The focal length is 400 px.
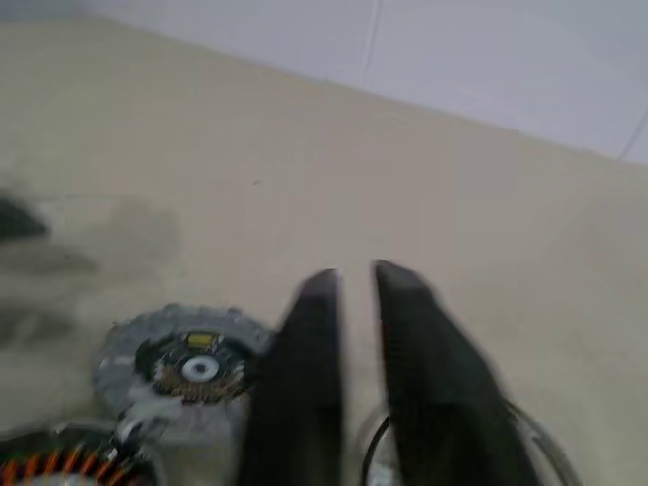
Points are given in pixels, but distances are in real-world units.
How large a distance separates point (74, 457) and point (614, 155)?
0.685m

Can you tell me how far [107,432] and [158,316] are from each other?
0.072 m

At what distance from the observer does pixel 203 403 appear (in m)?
0.171

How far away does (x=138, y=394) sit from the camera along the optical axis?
165mm

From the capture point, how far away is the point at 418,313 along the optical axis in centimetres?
7.3

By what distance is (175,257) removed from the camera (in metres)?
0.266

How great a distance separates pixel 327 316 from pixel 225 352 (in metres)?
0.146

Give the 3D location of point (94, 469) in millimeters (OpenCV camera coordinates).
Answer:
(-80, 81, 143)

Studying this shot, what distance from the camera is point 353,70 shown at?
2.061 feet

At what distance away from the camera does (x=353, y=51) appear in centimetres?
61.1

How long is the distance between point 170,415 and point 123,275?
116mm

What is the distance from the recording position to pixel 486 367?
0.066m

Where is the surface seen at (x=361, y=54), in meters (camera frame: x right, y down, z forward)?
(0.067, -0.288, 0.610)

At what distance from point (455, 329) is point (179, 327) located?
0.565 feet

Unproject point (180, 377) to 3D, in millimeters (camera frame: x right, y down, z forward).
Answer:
(-63, 62, 184)

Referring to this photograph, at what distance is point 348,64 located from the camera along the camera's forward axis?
62.5cm

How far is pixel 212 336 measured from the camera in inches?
8.33

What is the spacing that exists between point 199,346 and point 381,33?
1.793 ft
